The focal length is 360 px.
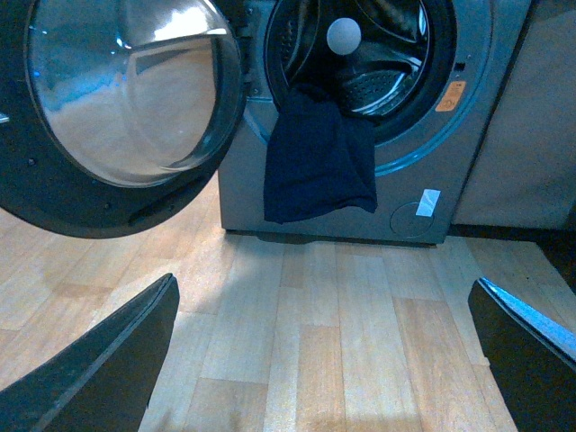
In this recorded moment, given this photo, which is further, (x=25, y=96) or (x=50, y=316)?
(x=50, y=316)

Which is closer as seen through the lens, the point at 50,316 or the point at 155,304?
the point at 155,304

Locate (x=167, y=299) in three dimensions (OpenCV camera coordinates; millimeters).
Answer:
(-31, 20, 93)

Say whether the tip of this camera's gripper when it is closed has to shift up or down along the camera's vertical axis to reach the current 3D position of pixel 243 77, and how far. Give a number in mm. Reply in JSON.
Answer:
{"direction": "up", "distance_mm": 313}

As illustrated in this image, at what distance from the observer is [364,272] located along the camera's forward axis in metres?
0.916

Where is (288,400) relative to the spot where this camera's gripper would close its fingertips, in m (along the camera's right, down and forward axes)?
(-0.009, 0.299, 0.532)

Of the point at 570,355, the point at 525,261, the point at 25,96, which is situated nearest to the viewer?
the point at 570,355

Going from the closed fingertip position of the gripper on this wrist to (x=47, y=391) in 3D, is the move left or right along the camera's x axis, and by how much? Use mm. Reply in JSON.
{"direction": "left", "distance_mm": 51}

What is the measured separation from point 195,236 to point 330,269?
382 mm

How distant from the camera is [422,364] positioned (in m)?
0.713

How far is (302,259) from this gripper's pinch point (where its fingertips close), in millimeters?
842

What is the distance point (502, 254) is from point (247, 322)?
0.749m

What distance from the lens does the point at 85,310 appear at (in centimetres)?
77.4

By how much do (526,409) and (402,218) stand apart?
92.6cm

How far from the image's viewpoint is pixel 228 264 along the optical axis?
90.8 centimetres

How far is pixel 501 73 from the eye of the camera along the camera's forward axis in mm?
750

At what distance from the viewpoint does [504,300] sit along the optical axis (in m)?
0.089

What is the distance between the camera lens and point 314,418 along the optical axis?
2.000 feet

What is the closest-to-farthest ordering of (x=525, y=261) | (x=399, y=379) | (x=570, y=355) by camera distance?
(x=570, y=355), (x=399, y=379), (x=525, y=261)

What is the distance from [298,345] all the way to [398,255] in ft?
1.347

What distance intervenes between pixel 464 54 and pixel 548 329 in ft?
2.636

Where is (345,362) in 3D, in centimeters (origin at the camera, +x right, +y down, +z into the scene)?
(11.3, 27.9, 70.7)

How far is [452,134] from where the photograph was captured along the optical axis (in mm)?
826

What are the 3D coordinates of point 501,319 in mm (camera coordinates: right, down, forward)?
(52, 24, 87)

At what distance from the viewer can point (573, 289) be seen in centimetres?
92.2

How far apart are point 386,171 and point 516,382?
2.780 ft

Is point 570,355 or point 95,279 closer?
point 570,355
